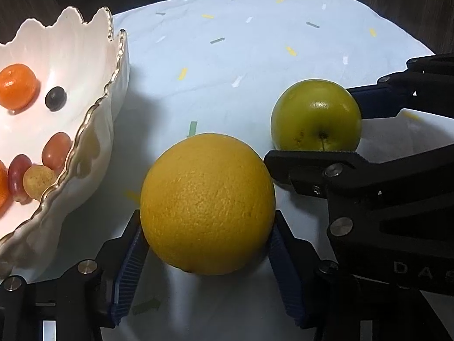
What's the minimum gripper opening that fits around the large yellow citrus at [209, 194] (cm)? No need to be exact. 5 cm
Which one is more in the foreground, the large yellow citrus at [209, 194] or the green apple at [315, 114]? The large yellow citrus is nearer the lens.
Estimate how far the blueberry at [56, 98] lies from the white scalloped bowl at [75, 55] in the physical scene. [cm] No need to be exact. Estimated: 4 cm.
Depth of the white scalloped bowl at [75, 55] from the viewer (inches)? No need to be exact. It's about 8 in away.
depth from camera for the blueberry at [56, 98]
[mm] Roughly 195 mm from the viewpoint.
